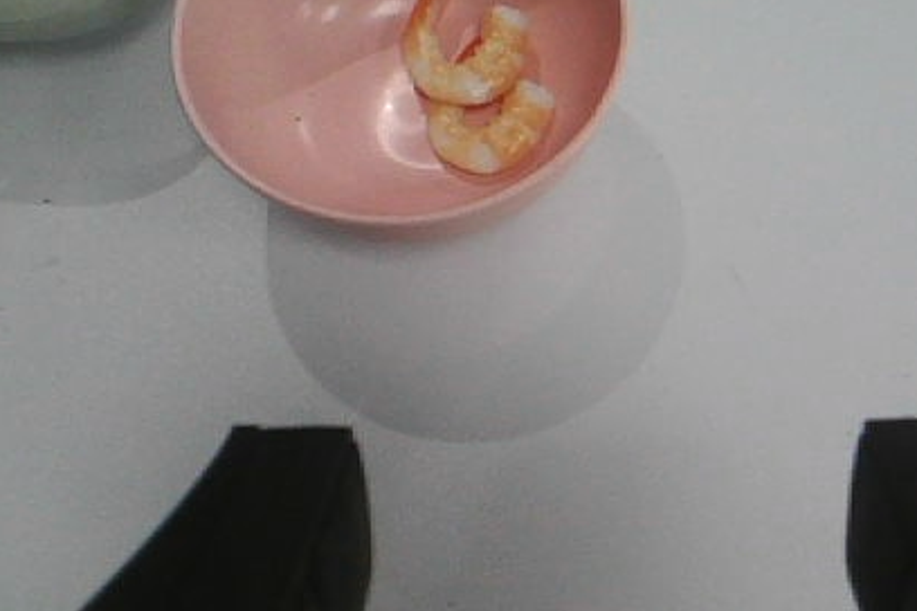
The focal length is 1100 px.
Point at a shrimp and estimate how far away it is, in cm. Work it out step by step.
Pixel: (479, 149)
Edges: (432, 147), (551, 114)
Size in pixels = sqrt((551 - 432)**2 + (147 - 114)**2) = 123 px
Physical size ~ 4.1 cm
Distance from the camera = focal length * physical size / size in pixels = 1100 * 4.1 / 123 = 36.7 cm
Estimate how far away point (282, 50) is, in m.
0.36
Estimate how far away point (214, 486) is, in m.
0.10
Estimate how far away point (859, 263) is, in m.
0.36
